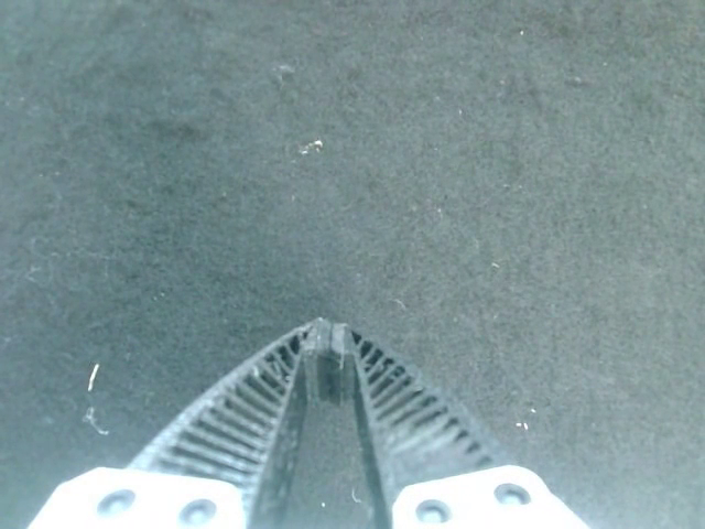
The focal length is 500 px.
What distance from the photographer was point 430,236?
178 millimetres

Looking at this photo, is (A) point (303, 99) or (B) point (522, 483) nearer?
(B) point (522, 483)

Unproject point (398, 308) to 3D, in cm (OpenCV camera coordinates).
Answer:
(1.7, 1.8, 17.3)

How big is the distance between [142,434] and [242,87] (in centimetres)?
12.9

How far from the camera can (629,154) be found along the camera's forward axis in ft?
0.588

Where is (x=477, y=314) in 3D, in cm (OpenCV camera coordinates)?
(4.4, 2.0, 17.2)

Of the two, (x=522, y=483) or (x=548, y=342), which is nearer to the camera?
(x=522, y=483)

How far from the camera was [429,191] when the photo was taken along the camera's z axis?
0.593ft

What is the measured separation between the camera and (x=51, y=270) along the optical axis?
0.181 meters

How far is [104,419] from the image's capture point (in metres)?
0.170

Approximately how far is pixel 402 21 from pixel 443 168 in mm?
61

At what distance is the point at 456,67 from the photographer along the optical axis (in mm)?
189

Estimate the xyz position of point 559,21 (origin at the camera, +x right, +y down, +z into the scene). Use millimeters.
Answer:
(79, -89, 190)

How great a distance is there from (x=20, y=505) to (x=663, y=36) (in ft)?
0.925

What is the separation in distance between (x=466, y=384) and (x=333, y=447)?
0.049 metres

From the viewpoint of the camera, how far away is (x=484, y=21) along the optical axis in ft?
0.628

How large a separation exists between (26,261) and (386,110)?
0.143 metres

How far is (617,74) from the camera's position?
0.185 meters

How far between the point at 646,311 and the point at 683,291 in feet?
0.048

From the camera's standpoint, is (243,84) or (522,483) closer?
(522,483)

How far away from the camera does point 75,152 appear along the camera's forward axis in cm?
19.0
